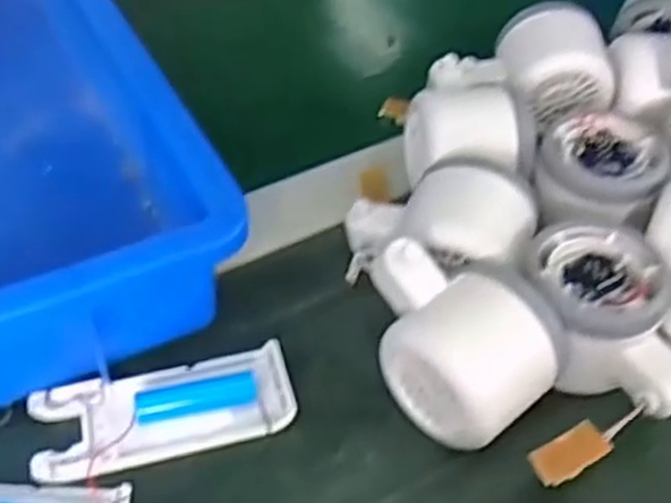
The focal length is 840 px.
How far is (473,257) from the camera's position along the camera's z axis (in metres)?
0.358

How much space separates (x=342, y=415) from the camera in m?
0.358

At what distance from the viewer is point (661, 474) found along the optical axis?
33.7cm

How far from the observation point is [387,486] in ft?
1.100

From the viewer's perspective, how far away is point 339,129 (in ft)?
1.820

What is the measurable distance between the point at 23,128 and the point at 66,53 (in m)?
0.070

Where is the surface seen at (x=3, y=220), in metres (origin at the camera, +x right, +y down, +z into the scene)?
(-0.166, -0.016, 0.419)

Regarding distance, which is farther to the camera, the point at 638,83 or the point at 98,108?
the point at 98,108

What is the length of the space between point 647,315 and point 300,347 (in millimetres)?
147

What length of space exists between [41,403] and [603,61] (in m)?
0.325

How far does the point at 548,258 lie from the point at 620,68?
14.8 centimetres

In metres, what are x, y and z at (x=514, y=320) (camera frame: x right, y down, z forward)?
(0.068, 0.026, 0.322)

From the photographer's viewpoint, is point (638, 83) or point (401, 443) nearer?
point (401, 443)

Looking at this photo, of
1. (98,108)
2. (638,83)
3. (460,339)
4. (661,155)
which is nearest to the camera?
(460,339)

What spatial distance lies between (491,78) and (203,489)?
0.875 ft

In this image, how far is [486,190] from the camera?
367mm

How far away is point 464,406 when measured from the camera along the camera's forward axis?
318mm

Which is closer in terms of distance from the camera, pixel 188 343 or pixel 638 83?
pixel 188 343

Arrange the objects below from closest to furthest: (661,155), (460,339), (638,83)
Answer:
(460,339), (661,155), (638,83)

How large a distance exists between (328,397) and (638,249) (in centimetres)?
14.5

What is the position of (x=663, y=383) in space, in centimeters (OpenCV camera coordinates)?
(12.8, 5.2, 33.1)

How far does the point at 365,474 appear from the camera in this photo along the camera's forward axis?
0.339 metres

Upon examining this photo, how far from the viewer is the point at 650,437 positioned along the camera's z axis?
346 mm
